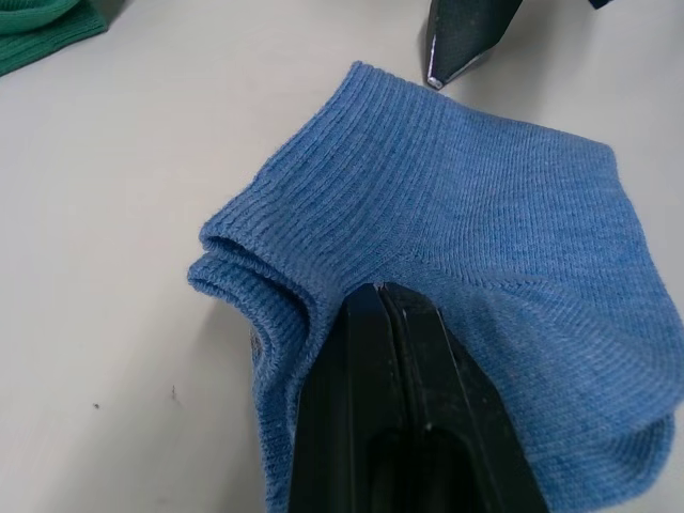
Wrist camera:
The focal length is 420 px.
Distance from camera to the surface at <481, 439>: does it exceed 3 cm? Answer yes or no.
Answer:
yes
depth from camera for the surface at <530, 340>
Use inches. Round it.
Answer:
3 in.
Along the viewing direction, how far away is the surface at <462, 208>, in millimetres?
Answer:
Depth: 116 mm.
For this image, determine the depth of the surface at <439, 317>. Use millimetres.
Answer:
Its depth is about 72 mm.
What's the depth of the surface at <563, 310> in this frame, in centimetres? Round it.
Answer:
The surface at <563, 310> sits about 9 cm away.
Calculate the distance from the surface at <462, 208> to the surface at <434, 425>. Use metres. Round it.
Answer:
~0.07 m
